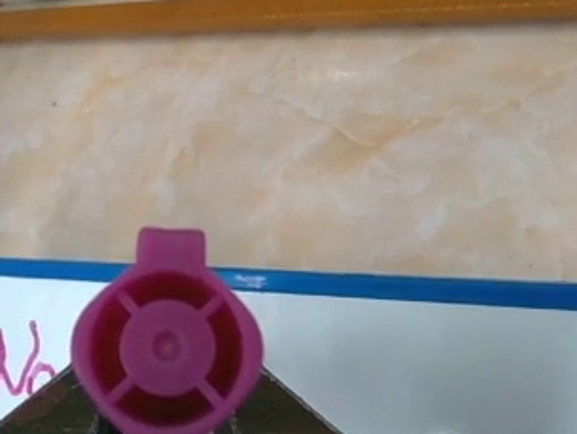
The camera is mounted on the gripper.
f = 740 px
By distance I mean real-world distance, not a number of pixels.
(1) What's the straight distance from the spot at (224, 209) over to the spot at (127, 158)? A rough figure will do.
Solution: About 8 centimeters.
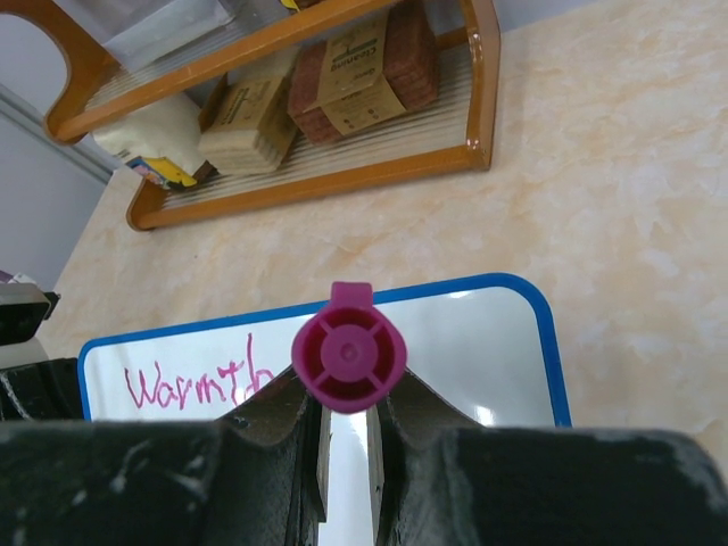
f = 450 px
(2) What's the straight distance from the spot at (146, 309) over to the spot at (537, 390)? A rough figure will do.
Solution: About 50 centimeters.
